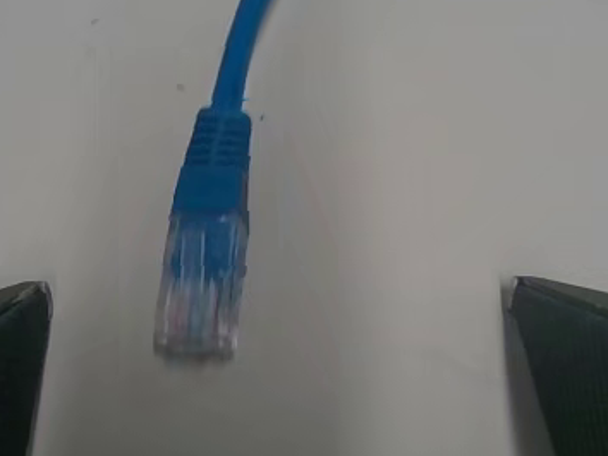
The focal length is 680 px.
Quick one: point column 227, row 275 or point column 591, row 376, which is farther out from the camera? Answer in JSON.
Answer:
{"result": "point column 227, row 275"}
Please tell me whether point column 69, row 254 or point column 395, row 55 is farther from the camera. Answer in JSON.
Answer:
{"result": "point column 395, row 55"}
Depth of point column 74, row 407 from the viewer? Give it in centimeters. No need to be exact. Answer in JSON.
Answer:
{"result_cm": 10}
Is the gap between the camera and point column 83, row 439 smaller than 4 centimetres? Answer in JSON.
Answer:
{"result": false}
What's the depth of point column 234, row 237 in this frame? Give it in centimeters. No need to be exact. Answer in JSON.
Answer:
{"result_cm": 10}
Could you work out the distance between point column 234, row 237 and point column 74, row 407? Give it in centimeters. No need to be exact. Answer in JSON.
Answer:
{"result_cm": 3}
